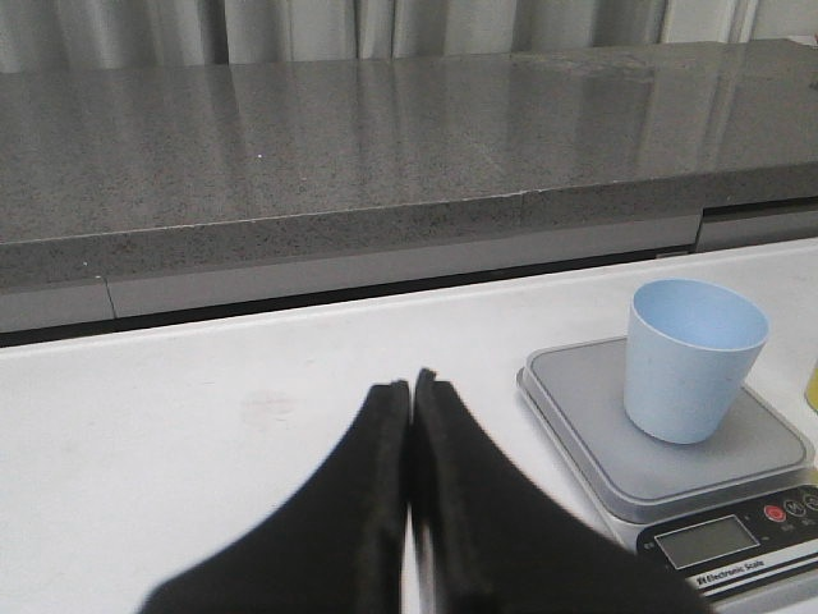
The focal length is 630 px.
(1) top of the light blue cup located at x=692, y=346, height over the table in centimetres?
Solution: 11.8 centimeters
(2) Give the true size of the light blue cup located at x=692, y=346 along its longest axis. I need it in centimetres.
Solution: 10.0 centimeters
